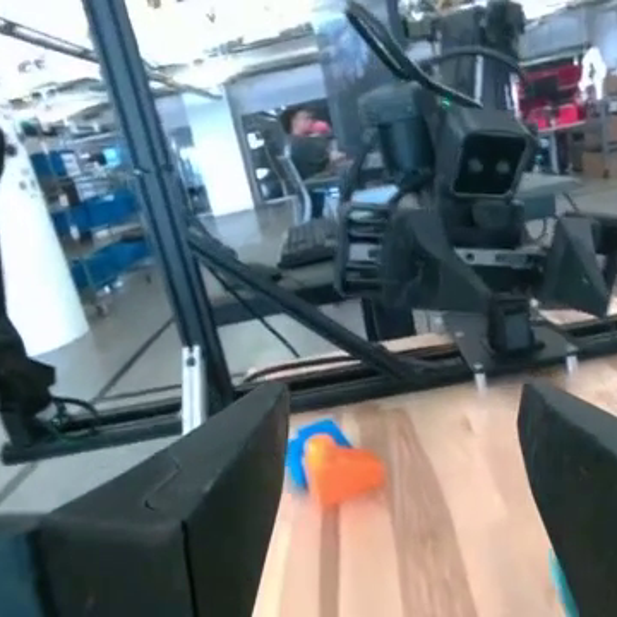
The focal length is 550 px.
**Please say whether the orange block at x=343, y=470 is too wide for gripper fingers that open to 10 centimeters. (Y/N)**
N

**Could you work out how the blue block at x=324, y=427 must move to reach the orange block at x=343, y=470, in terms of the camera's left/right, up/down and forward/back? Give it in centimetres. Count right and up and forward as positive.**
(+2.0, -2.6, -6.0)

